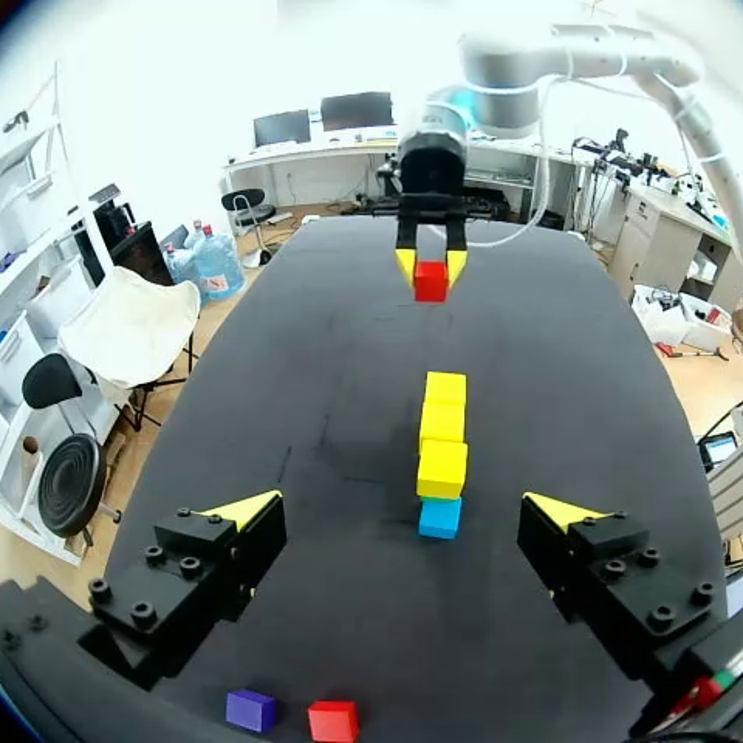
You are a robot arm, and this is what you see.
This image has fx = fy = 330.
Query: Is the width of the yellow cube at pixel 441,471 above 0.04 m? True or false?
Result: False
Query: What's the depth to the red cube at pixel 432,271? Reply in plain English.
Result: Roughly 0.306 m from the viewpoint.
